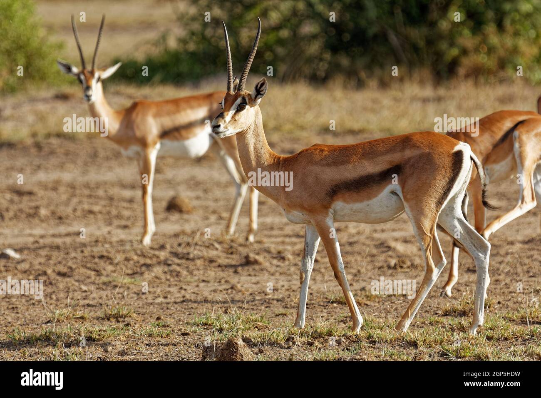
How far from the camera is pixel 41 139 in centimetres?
1288

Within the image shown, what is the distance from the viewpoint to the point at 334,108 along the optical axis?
559 inches

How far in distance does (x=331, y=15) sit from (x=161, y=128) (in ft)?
28.5

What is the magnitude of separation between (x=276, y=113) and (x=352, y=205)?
8242 mm

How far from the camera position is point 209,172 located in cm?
1178

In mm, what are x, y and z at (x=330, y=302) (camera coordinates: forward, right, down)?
(6605, 558, 960)

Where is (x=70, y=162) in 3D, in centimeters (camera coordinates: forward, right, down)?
(1212, -341, -61)

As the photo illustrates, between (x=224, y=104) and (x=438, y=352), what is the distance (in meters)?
2.51

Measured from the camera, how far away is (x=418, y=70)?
1700 cm

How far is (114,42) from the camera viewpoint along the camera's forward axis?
28922 millimetres

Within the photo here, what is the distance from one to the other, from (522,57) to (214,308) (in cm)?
1342

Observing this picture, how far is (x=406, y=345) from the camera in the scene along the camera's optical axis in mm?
5418

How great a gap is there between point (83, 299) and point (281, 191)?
8.30 ft

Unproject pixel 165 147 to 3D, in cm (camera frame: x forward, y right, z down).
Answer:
(930, -137, -68)

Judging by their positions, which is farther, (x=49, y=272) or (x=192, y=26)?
(x=192, y=26)

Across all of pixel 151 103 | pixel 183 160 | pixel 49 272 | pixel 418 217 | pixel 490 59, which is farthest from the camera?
pixel 490 59

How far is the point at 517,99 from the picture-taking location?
14.5 metres

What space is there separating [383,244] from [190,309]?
2850 mm

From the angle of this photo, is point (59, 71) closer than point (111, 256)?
No

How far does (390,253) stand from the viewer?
8.17 meters

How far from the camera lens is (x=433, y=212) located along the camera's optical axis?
5363mm

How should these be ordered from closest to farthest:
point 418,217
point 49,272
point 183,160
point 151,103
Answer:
point 418,217 < point 49,272 < point 151,103 < point 183,160

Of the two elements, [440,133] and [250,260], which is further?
[250,260]
